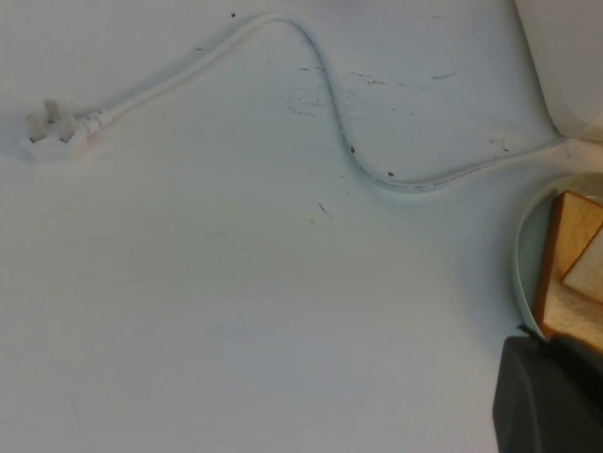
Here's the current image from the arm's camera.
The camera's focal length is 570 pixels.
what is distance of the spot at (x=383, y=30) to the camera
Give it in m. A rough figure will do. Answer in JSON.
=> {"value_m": 0.47}
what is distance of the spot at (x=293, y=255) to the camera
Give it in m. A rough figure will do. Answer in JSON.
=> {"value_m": 0.35}
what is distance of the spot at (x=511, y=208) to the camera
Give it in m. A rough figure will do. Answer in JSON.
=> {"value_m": 0.41}
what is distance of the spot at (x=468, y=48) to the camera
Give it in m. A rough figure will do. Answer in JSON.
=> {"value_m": 0.48}
